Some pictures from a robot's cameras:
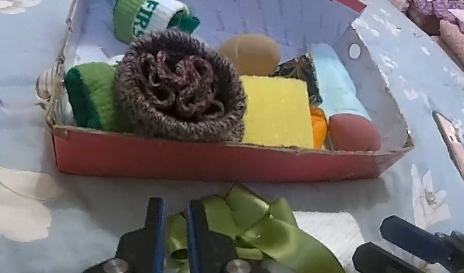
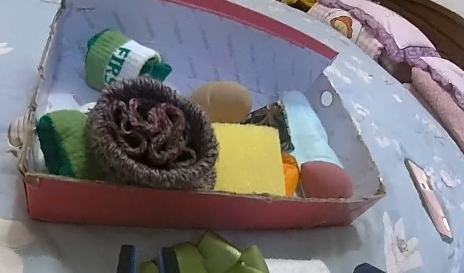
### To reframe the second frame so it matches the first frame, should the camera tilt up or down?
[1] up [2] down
[2]

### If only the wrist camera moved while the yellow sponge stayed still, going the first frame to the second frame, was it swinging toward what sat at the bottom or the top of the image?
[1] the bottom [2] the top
[2]

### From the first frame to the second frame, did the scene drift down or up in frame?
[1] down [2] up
[1]

